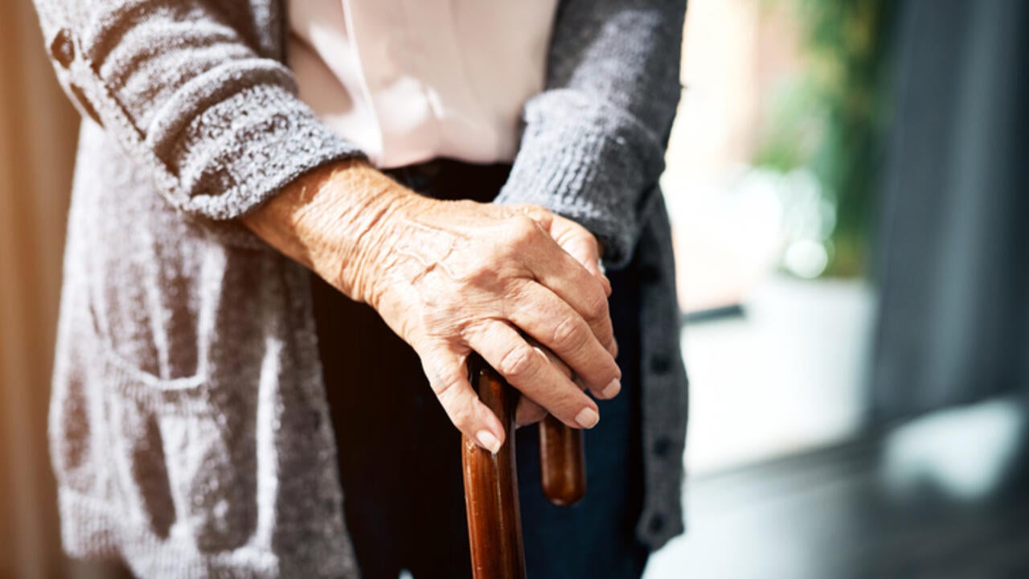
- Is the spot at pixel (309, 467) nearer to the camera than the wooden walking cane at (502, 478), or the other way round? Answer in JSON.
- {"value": "wooden walking cane at (502, 478)"}
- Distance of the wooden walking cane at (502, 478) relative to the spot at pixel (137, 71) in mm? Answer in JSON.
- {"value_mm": 266}
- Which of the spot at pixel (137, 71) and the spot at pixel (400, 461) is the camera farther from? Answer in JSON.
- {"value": "spot at pixel (400, 461)"}
